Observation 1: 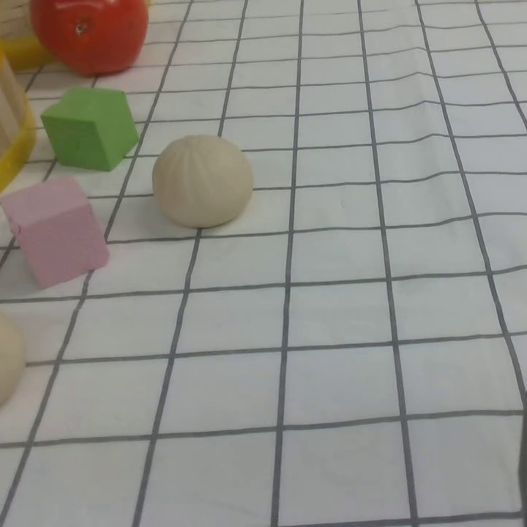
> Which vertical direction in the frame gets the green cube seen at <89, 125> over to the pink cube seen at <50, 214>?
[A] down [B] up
A
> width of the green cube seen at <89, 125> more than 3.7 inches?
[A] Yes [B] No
B
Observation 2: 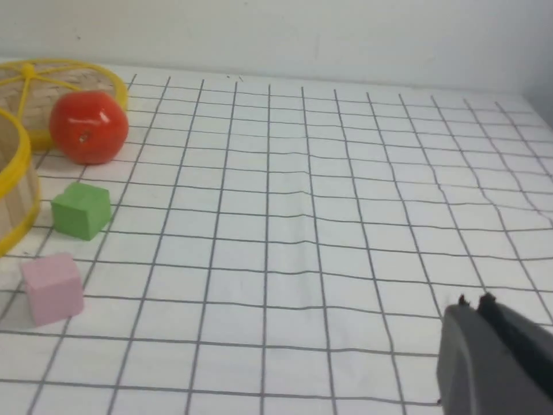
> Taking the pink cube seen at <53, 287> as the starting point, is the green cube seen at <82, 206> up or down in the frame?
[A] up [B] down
A
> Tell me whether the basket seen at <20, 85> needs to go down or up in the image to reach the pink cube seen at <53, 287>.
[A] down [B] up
A
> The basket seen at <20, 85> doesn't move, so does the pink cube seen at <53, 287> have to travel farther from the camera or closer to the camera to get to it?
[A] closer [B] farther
B
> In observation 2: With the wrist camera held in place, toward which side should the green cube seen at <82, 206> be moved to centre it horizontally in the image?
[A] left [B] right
B
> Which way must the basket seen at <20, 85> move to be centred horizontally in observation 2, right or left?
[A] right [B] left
A
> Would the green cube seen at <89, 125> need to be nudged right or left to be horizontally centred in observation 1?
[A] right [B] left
A
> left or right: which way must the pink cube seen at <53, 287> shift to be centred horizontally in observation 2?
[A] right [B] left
A
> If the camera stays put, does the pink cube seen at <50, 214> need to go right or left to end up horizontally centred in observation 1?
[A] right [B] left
A
